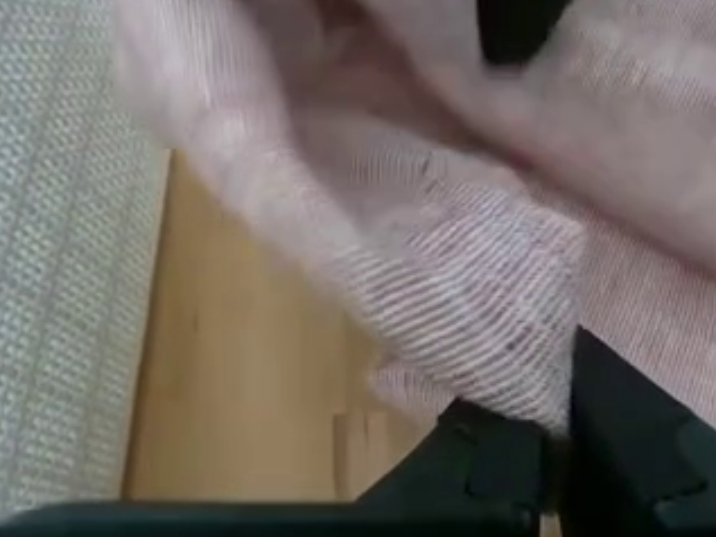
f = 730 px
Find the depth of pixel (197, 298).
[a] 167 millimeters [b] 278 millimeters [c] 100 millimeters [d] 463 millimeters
b
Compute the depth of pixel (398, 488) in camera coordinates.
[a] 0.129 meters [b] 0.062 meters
b
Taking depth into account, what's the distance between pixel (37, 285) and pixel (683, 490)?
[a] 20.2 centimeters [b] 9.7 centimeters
a
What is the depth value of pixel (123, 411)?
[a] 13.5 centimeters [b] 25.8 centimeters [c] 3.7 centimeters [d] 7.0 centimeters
b
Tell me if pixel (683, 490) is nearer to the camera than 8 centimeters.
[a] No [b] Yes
b
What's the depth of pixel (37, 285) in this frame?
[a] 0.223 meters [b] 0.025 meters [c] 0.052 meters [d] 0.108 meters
a
